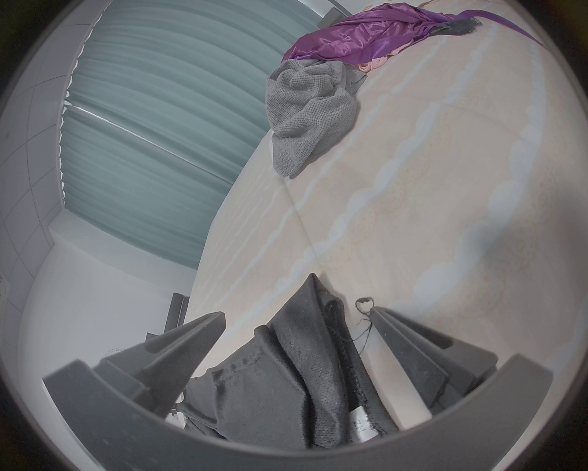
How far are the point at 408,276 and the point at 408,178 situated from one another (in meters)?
0.066

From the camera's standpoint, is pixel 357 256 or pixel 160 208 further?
pixel 160 208

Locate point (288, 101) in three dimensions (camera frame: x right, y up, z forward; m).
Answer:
(-0.008, 0.190, 0.184)

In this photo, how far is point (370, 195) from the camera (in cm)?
11.2

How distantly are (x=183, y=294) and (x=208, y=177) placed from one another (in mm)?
1813

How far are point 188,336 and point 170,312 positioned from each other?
8.181ft

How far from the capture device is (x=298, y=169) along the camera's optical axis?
0.722 feet

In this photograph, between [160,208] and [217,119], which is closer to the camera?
[217,119]

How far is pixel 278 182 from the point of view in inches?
11.20

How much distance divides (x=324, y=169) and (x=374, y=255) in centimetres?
12.6

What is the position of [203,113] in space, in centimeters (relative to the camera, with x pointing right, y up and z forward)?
(-73.9, 99.2, 98.1)

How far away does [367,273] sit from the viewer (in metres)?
0.092

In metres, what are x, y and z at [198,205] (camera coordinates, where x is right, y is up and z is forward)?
(-1.042, 0.329, 1.565)

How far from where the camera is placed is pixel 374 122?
136 mm

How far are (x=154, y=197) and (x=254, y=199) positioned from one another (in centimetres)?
177.5

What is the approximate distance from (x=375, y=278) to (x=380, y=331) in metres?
0.031

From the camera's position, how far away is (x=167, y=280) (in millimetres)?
1968

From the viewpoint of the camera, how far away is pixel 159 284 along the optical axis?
1.815m

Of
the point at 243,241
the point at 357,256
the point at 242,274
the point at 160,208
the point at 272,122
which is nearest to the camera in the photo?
the point at 357,256

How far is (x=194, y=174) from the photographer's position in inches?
52.24

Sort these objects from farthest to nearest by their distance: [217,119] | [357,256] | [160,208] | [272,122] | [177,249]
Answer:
1. [177,249]
2. [160,208]
3. [217,119]
4. [272,122]
5. [357,256]

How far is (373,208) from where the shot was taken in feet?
0.348

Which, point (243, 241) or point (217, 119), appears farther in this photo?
point (217, 119)
